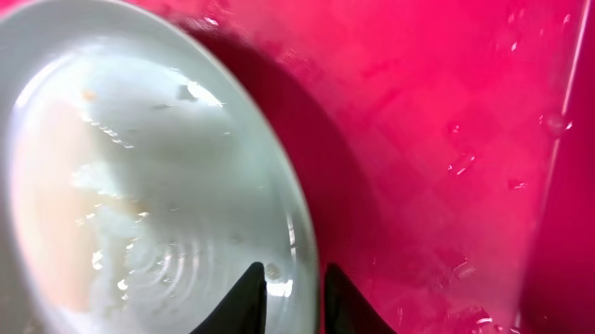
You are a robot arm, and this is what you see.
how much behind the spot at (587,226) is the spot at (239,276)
35 mm
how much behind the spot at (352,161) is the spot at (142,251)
32 mm
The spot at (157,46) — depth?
109 mm
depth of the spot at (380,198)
96 mm
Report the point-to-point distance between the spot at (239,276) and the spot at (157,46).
91 mm
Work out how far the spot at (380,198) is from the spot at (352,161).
15 mm
